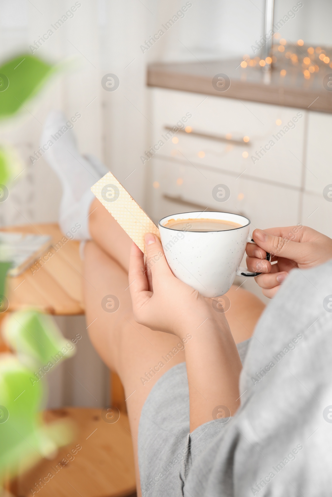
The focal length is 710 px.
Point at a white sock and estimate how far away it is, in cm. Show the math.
Location: (71, 175)
Edge pixels: (57, 111), (84, 239)
Size in the image = sqrt((84 - 57)**2 + (239 - 111)**2) = 131 px
Real size ~ 23.5 cm
Depth = focal length * real size / size in the image = 710 * 23.5 / 131 = 127.4 cm
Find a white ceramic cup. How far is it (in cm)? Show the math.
Location: (207, 253)
Edge pixels: (161, 241), (269, 259)
Size in the image = sqrt((269 - 161)**2 + (259 - 241)**2) = 109 px
Real size ~ 11.1 cm
Depth = focal length * real size / size in the image = 710 * 11.1 / 109 = 72.3 cm
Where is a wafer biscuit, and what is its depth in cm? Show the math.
Location: (124, 209)
Edge pixels: (100, 179), (158, 237)
Size in the image = sqrt((158 - 100)**2 + (237 - 179)**2) = 82 px
Real size ~ 8.5 cm
Depth = focal length * real size / size in the image = 710 * 8.5 / 82 = 73.6 cm
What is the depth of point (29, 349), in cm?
40.8
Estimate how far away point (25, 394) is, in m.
0.398
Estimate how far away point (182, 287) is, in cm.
73.0
